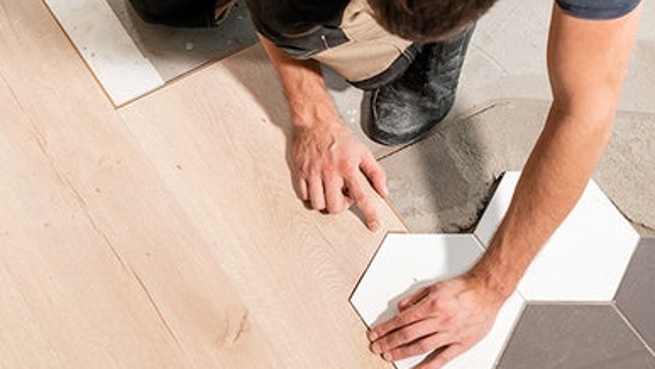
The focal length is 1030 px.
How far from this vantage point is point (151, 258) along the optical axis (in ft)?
4.77

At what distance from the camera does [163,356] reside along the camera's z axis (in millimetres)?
1396

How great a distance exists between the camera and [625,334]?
4.81ft

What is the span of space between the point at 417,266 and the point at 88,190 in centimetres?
49

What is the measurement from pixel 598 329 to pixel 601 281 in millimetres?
72

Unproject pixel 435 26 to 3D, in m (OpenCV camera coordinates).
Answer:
(0.09, -0.13, 0.84)

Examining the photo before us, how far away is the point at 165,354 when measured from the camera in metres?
1.40

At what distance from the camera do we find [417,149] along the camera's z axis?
159 centimetres

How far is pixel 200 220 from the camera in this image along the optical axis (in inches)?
58.6

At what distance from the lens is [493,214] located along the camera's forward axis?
1533mm

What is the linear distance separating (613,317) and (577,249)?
0.35ft

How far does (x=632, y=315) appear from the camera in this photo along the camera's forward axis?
4.86ft

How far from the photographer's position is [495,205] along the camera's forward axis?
1541 mm

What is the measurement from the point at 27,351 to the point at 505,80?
2.76 ft

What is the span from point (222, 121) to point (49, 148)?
0.26 meters

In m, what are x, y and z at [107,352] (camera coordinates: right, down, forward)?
(-0.30, 0.23, 1.39)

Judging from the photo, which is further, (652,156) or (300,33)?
(652,156)

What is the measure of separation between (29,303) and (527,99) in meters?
0.82

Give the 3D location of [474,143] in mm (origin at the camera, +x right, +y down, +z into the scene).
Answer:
(224, -65, 1599)
